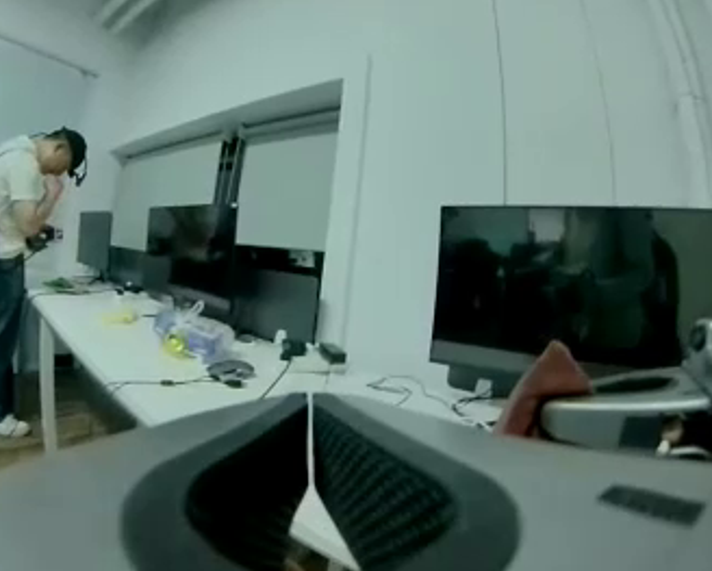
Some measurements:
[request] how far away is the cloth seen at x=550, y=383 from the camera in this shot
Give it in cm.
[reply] 20.3 centimetres
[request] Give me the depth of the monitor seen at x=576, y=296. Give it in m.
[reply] 0.615 metres
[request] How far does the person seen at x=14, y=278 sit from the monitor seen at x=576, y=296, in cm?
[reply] 193.5 centimetres
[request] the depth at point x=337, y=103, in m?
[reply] 1.275 metres
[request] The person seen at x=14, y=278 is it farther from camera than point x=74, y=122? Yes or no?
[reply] no
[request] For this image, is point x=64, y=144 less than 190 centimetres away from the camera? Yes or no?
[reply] yes
